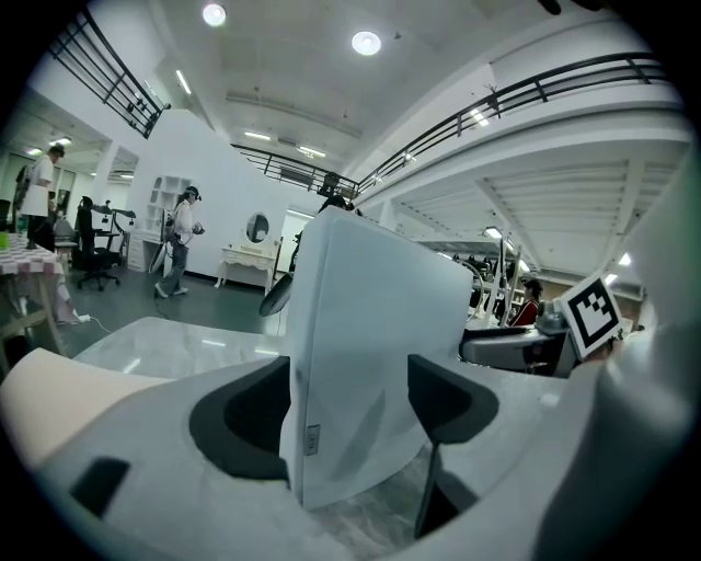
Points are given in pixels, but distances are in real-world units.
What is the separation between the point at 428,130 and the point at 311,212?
12.166ft

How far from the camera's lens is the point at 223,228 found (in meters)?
2.673

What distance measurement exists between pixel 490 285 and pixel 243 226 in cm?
382.9

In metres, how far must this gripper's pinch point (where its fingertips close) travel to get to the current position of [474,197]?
3.256

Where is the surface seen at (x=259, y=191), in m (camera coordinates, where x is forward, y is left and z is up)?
(2.844, 1.822, 1.670)

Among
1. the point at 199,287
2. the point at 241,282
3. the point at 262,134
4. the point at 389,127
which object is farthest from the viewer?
the point at 262,134

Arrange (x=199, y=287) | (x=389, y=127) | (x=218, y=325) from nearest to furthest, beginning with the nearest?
(x=218, y=325)
(x=199, y=287)
(x=389, y=127)

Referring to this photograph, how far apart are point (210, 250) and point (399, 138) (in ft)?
18.486

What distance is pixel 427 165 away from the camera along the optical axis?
2.009 metres

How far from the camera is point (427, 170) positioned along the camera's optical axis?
6.695 feet

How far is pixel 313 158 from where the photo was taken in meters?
6.777

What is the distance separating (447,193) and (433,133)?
123.3 cm

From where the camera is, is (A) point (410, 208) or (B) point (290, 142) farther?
(B) point (290, 142)

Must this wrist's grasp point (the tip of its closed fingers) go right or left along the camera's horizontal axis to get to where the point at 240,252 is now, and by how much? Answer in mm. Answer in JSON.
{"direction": "left", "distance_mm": 1938}

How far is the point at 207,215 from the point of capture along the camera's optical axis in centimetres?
248.7

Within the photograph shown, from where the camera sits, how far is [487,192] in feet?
5.726

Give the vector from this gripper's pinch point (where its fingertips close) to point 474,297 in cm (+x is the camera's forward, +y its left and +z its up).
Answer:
(171.6, -158.9, -23.8)

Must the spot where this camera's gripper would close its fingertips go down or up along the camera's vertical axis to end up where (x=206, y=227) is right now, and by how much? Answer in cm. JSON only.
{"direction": "up", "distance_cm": 96.9}

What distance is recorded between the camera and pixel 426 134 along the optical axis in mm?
2345

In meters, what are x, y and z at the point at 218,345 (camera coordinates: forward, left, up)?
(0.348, 0.349, -0.188)

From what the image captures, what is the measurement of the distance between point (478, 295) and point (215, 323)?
317.1 cm

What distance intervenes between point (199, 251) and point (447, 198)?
15.754 feet

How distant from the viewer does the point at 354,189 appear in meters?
5.087

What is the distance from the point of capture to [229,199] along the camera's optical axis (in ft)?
8.586

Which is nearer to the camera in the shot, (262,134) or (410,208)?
(410,208)

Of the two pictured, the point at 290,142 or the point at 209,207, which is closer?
the point at 209,207

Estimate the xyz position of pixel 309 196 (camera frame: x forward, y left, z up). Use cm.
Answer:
(457.5, 122.3, 233.0)
